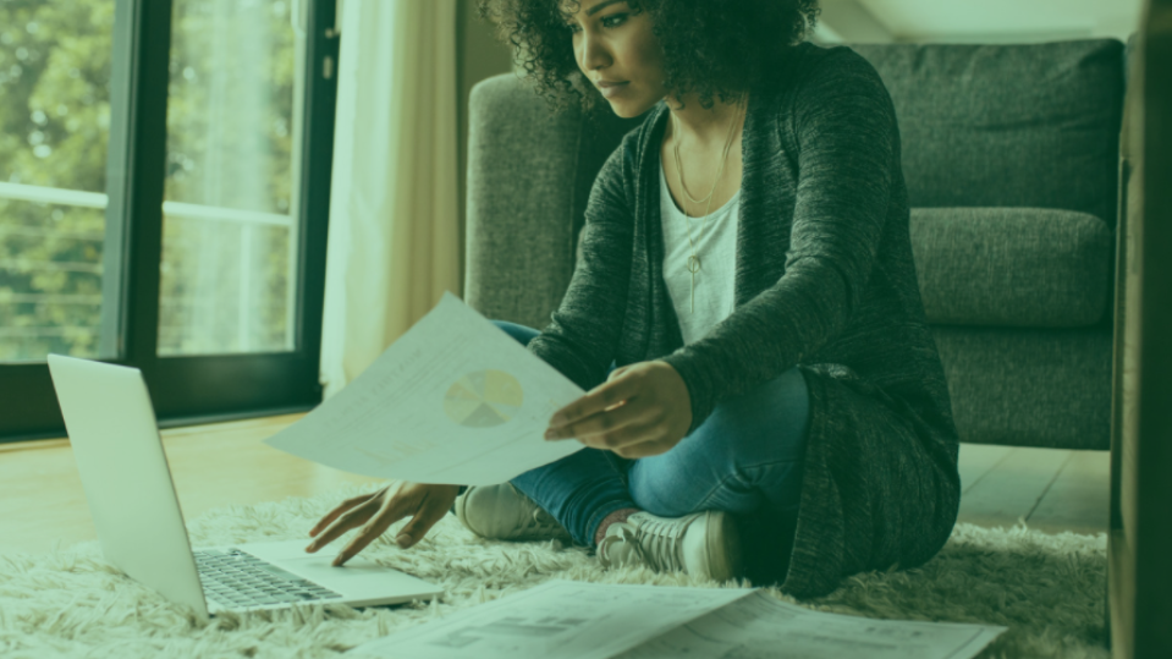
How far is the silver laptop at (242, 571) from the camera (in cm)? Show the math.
Edges: (47, 357), (391, 604)
Actual span ≈ 32.8 cm
Span in the image = √((391 − 47)² + (604 − 357)²) = 423 px
Focal length ≈ 1120 px
Distance from the camera = focal length × actual span ÷ span in the image = 1120 × 32.8 ÷ 423 = 86.8 cm
